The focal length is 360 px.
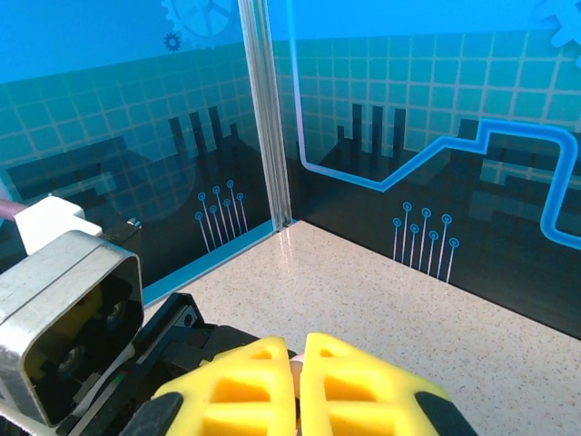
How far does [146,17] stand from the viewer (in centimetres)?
58.1

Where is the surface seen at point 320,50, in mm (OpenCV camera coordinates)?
(51, -312, 645)

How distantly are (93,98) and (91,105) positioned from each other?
0.01 meters

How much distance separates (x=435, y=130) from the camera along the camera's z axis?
546 mm

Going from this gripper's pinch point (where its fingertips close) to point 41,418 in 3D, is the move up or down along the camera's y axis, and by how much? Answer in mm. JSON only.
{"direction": "down", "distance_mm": 17}

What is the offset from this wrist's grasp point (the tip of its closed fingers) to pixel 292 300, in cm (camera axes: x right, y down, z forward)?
(0.0, 10.7, 54.8)

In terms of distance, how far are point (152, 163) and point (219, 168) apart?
0.15 metres

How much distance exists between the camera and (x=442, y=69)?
50.2 cm

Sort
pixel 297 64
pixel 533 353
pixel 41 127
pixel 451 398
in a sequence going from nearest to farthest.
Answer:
pixel 451 398 < pixel 533 353 < pixel 41 127 < pixel 297 64

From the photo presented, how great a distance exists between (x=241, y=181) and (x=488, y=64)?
1.739 ft

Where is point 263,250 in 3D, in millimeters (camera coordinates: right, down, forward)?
(-62, 63, 785)

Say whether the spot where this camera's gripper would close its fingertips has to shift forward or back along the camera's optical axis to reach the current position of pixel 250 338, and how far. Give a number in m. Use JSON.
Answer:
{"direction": "forward", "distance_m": 0.058}

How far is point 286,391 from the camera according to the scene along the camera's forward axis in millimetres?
63

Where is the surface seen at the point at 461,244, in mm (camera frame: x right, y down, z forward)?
(283, 39, 589)

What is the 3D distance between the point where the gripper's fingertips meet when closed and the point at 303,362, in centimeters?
2.0

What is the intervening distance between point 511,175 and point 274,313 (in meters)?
0.42

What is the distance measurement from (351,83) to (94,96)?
428 millimetres

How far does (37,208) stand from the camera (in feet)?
0.42

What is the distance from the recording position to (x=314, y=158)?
0.77 meters

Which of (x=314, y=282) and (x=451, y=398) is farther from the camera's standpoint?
(x=314, y=282)

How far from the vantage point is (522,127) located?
0.46 metres

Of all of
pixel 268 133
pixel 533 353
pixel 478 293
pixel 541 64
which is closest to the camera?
pixel 541 64

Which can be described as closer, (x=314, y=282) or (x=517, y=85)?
(x=517, y=85)

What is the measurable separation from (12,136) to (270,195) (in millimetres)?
512

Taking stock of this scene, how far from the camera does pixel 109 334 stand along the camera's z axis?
109mm

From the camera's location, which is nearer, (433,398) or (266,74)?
(433,398)

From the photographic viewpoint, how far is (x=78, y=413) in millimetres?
126
